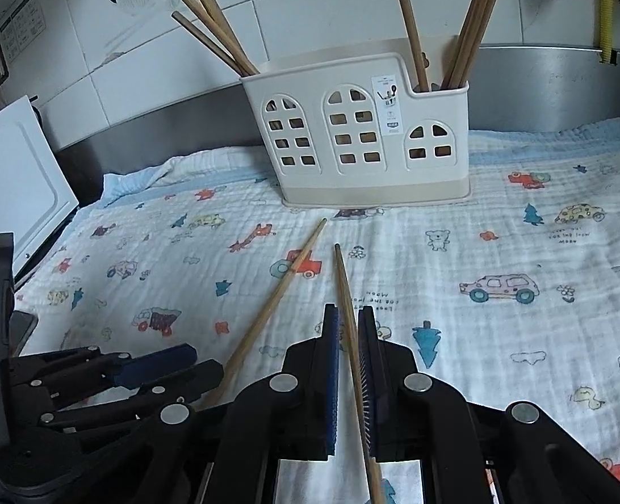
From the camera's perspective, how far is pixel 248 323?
0.257 metres

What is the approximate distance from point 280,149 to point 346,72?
0.105m

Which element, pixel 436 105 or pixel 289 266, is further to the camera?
pixel 289 266

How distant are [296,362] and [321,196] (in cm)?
26.4

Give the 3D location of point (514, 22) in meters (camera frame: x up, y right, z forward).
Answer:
(0.276, 0.242, 0.302)

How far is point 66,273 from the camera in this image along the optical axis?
1.296ft

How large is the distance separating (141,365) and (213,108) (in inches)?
14.68

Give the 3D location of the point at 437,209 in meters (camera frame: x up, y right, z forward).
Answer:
(0.038, 0.114, 0.298)

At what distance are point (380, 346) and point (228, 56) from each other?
276mm

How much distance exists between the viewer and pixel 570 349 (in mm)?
162

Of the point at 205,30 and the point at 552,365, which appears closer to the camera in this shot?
the point at 552,365

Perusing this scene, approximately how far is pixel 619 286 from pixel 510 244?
95mm

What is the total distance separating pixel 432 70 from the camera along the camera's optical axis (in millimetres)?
272

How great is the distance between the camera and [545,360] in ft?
0.538

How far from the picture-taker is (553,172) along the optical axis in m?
0.289

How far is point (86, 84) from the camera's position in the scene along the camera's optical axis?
476mm

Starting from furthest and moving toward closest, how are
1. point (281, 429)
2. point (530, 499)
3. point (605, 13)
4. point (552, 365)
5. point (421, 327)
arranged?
1. point (605, 13)
2. point (421, 327)
3. point (552, 365)
4. point (281, 429)
5. point (530, 499)

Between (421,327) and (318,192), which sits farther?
(318,192)

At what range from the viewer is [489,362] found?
0.178m

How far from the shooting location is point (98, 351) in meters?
0.188

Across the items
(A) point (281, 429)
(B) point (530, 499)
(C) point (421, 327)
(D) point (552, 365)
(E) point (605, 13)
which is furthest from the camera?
(E) point (605, 13)

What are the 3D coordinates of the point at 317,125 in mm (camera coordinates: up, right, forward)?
(108, 5, 285)

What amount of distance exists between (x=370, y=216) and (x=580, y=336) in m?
0.204
